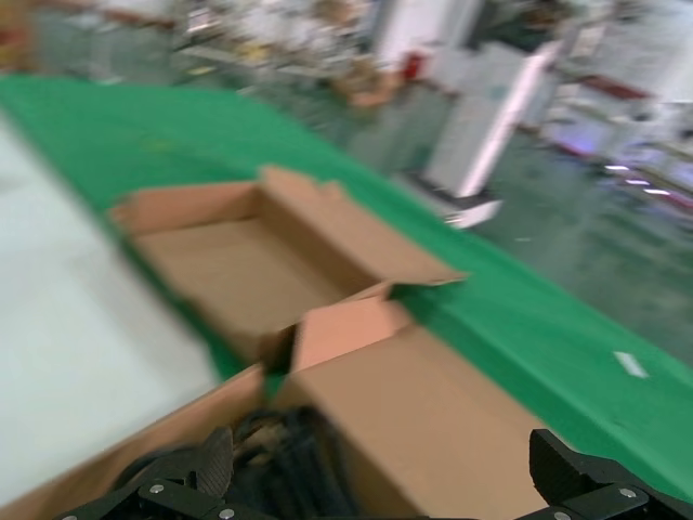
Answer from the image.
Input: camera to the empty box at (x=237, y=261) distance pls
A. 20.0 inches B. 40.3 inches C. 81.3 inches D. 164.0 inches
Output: A
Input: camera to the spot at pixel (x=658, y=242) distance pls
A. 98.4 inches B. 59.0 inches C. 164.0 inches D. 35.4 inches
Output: C
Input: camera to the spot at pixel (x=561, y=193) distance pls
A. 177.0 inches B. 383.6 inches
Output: A
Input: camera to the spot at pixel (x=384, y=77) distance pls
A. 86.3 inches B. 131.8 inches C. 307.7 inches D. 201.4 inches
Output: D
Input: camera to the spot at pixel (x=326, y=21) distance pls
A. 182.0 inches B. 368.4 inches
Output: A
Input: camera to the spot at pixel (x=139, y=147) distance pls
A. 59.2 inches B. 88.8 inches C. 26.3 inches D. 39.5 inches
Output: C
